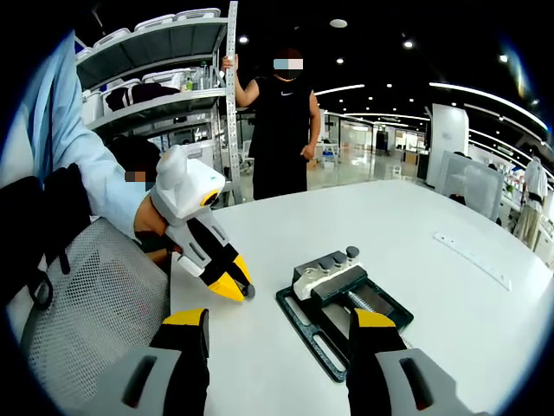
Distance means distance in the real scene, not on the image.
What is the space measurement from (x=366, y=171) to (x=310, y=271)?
4.281m

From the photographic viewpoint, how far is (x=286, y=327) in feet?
0.637

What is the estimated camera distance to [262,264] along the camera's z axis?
304mm

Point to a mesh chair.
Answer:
[95, 286]

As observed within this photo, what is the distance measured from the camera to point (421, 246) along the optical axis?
315mm

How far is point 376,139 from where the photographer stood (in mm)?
5107

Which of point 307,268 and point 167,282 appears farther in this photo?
point 167,282

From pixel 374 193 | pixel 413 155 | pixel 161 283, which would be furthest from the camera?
pixel 413 155

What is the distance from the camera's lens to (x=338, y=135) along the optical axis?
16.563 feet

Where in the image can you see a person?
(282, 122)

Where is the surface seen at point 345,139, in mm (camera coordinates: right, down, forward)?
(2090, -2542, 5124)

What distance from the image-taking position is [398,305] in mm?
195

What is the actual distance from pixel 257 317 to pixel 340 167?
14.467ft

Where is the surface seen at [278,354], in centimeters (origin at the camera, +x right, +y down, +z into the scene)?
(-0.2, 14.6, 16.0)

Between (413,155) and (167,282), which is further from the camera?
(413,155)

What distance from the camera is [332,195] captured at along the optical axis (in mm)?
614

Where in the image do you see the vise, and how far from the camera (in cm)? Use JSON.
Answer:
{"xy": [346, 306], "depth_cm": 18.7}

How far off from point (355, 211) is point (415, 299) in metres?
0.317

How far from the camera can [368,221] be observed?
0.430m

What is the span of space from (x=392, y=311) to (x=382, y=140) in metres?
6.512
